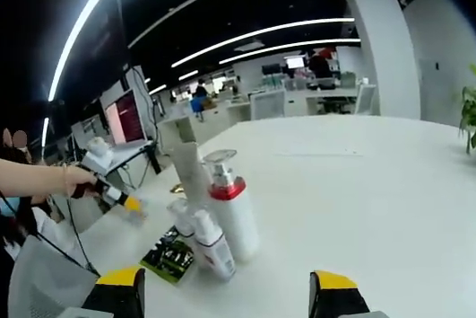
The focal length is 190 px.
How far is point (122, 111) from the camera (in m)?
0.741
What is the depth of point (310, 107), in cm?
230.0
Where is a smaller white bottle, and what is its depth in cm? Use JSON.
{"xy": [211, 239], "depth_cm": 21.3}
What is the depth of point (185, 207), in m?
0.234
